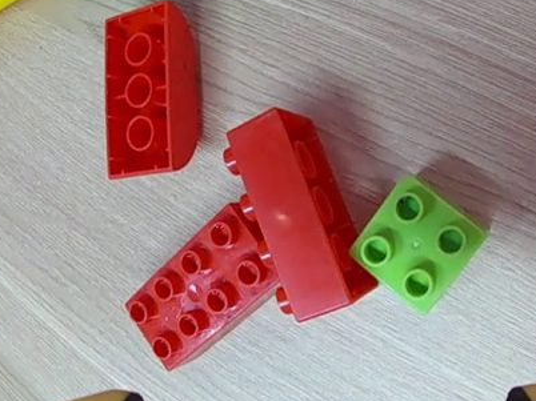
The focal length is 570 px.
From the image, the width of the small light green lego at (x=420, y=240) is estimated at 3.1 cm.
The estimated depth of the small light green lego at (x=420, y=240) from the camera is 16.5 cm.
